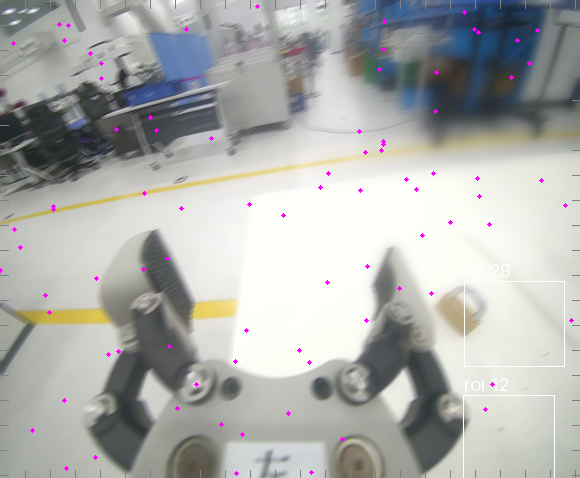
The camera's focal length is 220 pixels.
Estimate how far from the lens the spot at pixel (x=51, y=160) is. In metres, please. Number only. 2.94
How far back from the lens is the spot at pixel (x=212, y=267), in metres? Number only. 1.33
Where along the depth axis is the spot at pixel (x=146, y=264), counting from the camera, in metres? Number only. 0.09
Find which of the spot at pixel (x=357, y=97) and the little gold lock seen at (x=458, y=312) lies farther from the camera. spot at pixel (x=357, y=97)
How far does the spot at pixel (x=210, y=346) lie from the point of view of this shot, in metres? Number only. 0.97
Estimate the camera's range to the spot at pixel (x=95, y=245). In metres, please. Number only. 1.73
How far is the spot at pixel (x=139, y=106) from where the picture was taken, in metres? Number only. 2.25
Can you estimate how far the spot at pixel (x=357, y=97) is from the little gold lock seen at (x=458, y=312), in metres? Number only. 3.97
